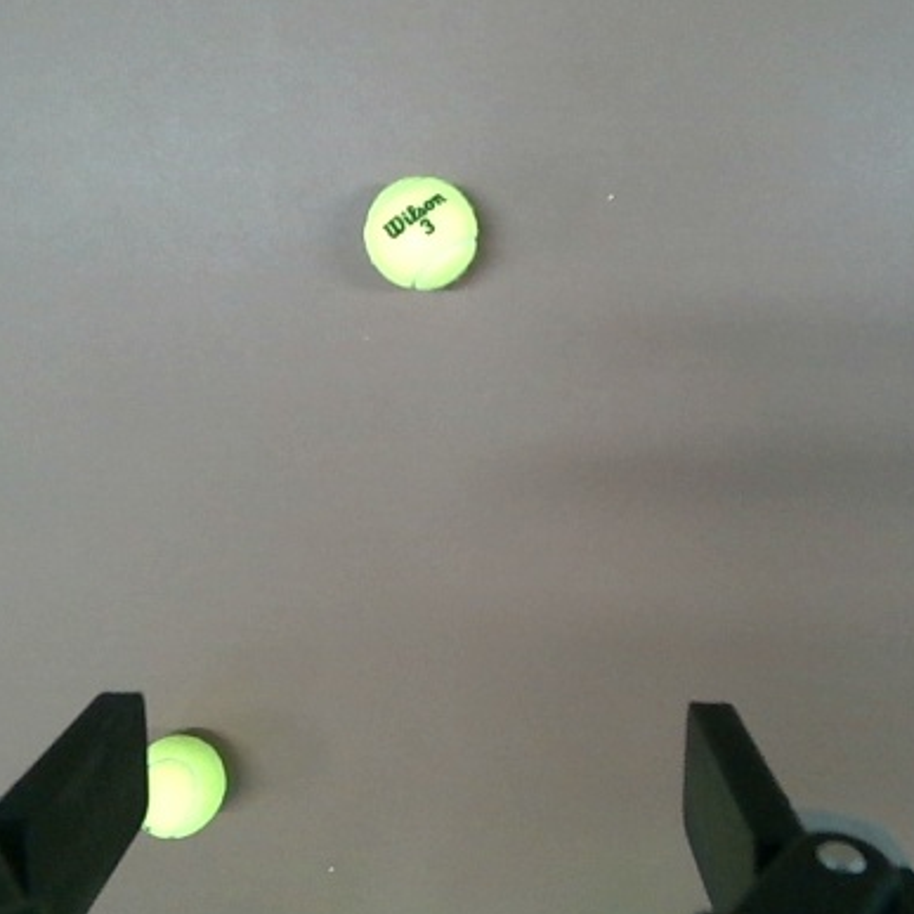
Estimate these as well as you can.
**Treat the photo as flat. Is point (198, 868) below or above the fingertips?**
below

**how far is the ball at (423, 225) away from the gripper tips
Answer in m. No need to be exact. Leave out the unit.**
0.41

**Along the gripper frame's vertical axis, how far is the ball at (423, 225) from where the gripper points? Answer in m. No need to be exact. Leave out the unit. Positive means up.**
0.13

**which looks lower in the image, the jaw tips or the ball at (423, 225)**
the jaw tips

